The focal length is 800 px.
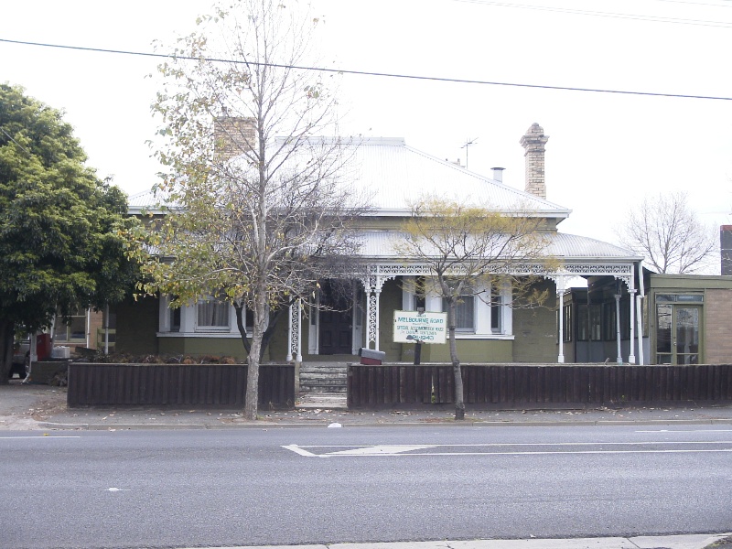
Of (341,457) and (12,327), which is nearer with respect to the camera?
(341,457)

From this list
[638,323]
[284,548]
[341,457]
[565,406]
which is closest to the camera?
[284,548]

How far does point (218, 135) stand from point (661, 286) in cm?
1420

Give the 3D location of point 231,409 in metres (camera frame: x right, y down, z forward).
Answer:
(-2.98, 2.98, 17.61)

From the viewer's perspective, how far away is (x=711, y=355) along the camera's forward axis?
2388cm

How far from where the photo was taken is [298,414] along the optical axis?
57.8ft

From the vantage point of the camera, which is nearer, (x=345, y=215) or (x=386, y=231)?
(x=345, y=215)

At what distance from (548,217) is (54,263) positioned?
1442 centimetres

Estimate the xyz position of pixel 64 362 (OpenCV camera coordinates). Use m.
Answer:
(-8.51, 2.49, 22.53)

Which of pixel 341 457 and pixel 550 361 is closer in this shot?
pixel 341 457

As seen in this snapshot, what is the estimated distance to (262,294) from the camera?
54.0ft

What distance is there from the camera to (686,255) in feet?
152

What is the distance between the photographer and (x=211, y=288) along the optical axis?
16406mm

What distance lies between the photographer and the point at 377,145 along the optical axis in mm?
28531

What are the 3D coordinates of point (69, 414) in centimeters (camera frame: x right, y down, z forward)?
(-625, 294, 1680)

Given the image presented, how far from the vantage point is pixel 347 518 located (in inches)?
290

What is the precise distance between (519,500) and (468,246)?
14.0m

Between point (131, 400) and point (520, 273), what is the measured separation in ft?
35.1

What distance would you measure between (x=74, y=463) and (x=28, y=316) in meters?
11.7

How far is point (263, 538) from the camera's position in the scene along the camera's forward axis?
664 cm

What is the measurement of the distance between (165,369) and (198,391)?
2.83ft

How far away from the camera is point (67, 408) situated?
17.3 m

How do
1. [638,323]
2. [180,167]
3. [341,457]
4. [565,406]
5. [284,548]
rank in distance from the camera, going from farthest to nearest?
1. [638,323]
2. [565,406]
3. [180,167]
4. [341,457]
5. [284,548]
